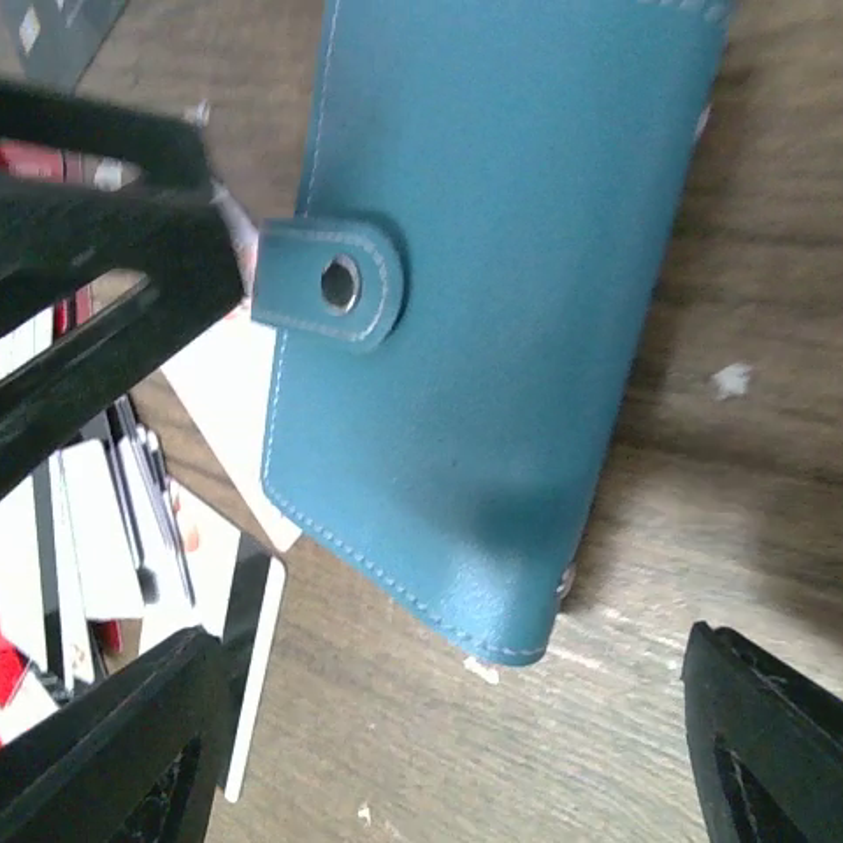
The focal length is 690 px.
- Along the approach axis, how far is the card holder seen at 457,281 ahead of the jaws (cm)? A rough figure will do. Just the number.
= 4
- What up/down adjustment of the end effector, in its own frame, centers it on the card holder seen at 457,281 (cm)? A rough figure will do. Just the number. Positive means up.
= 5
